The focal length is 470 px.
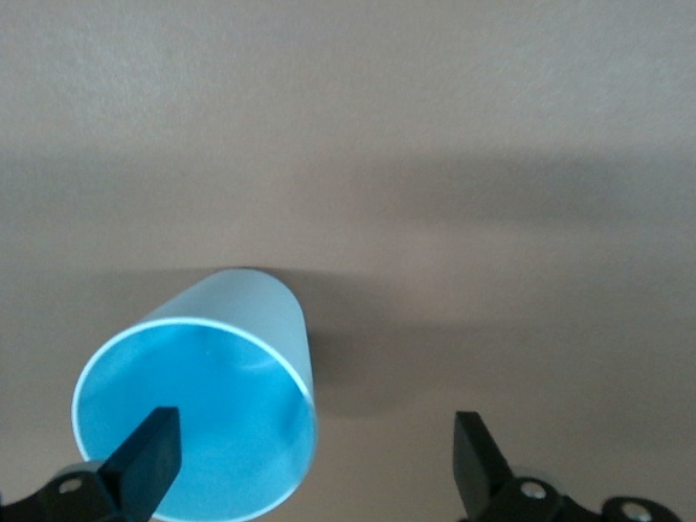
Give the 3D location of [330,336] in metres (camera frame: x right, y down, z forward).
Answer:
(-0.009, 0.037, 0.228)

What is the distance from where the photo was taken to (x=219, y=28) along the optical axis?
189 mm

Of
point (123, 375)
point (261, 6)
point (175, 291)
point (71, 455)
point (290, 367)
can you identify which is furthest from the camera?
point (71, 455)

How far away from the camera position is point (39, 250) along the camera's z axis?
21.5cm

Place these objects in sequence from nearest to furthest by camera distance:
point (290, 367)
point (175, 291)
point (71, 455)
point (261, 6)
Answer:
point (290, 367), point (261, 6), point (175, 291), point (71, 455)

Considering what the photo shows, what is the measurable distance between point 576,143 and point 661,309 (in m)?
0.095

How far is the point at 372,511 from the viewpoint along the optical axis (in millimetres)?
260

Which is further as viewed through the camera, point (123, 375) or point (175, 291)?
point (175, 291)

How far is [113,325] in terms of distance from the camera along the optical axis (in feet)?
0.742

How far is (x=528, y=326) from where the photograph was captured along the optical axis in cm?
22.8

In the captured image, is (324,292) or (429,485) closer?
(324,292)

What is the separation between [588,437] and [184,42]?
27.4 cm

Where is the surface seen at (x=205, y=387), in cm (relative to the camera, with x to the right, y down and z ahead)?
(-6.4, 5.7, 20.8)

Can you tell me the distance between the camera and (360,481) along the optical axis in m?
0.254

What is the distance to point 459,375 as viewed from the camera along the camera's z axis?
235mm

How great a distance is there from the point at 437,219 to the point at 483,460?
11.7cm

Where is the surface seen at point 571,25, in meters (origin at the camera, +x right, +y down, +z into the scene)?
(0.092, -0.097, 0.190)

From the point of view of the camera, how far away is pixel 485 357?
0.233 meters

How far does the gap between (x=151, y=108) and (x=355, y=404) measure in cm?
17.0

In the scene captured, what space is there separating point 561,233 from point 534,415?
0.097 m

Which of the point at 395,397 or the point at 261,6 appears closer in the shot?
the point at 261,6

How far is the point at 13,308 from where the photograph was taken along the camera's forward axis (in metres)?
0.223

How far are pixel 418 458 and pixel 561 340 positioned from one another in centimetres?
9.7
